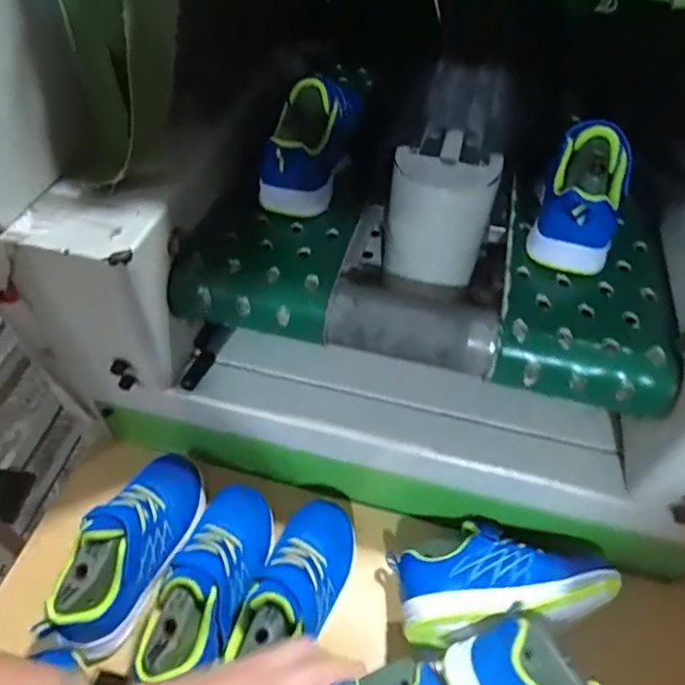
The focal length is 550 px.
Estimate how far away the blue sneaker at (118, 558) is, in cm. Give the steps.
Edges: (181, 455), (64, 649)
Physical span parallel to the image plane ≈ 21.2 cm
Apparent span = sqrt((181 - 64)^2 + (649 - 455)^2) = 227 px
Distance from the camera = focal length * physical span / apparent span = 550 * 21.2 / 227 = 51.4 cm
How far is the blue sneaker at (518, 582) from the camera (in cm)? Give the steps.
Edges: (403, 616), (620, 573)
Physical span parallel to the image plane ≈ 20.4 cm
Apparent span = sqrt((620 - 403)^2 + (616 - 573)^2) = 221 px
Distance from the camera = focal length * physical span / apparent span = 550 * 20.4 / 221 = 50.8 cm
